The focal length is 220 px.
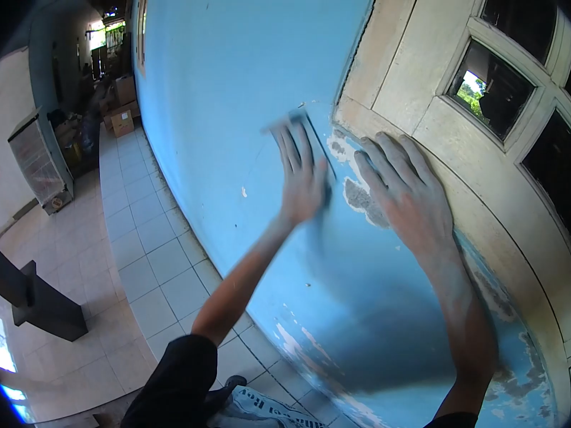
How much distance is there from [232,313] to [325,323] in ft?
1.122

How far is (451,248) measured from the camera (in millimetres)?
191

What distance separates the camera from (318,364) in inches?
31.28

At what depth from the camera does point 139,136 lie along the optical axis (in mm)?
2401

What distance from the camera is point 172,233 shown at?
1672mm

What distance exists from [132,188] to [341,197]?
7.815ft

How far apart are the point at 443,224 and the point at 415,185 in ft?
0.183

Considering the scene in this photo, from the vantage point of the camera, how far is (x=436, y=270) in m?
0.199

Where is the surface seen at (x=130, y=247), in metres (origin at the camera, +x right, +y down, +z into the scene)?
(-1.312, 0.272, 1.503)

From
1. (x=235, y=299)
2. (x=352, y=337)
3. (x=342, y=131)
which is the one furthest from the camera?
(x=352, y=337)

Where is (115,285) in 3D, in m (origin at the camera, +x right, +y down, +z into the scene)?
(-1.732, 0.701, 1.643)

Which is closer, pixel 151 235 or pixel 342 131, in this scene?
pixel 342 131

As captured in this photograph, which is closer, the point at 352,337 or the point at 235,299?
the point at 235,299

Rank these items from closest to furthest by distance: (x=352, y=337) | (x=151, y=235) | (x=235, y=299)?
(x=235, y=299) < (x=352, y=337) < (x=151, y=235)

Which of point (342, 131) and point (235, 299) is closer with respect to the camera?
point (342, 131)

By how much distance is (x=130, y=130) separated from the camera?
93.67 inches

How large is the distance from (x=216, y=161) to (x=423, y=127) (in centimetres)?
62.1

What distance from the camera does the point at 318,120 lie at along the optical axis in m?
0.302

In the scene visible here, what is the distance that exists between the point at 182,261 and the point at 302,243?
136.9 centimetres

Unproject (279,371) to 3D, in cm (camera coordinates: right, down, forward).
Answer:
(-4.8, 102.1, 115.9)

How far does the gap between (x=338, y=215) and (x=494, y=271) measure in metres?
0.261

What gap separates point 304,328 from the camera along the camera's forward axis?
0.712 m

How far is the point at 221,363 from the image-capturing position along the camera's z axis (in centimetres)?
111.1
